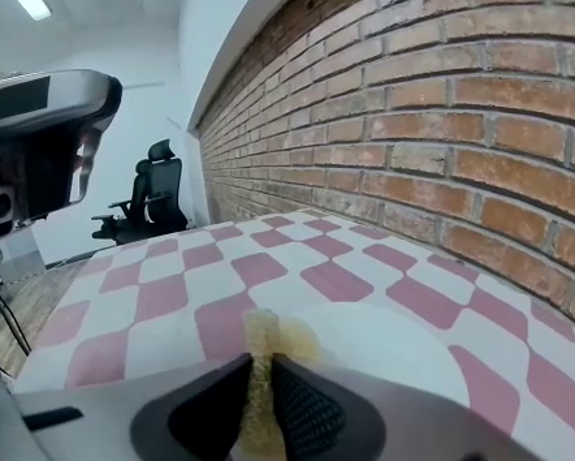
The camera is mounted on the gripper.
sensor-to-spot at column 428, row 344 distance: 135 millimeters.
sensor-to-sponge at column 263, row 374 distance: 91 millimeters.
sensor-to-spot at column 204, row 199 distance: 2490 millimeters.
sensor-to-spot at column 350, row 182 distance: 479 millimeters.
sensor-to-spot at column 130, row 211 distance: 1554 millimeters.
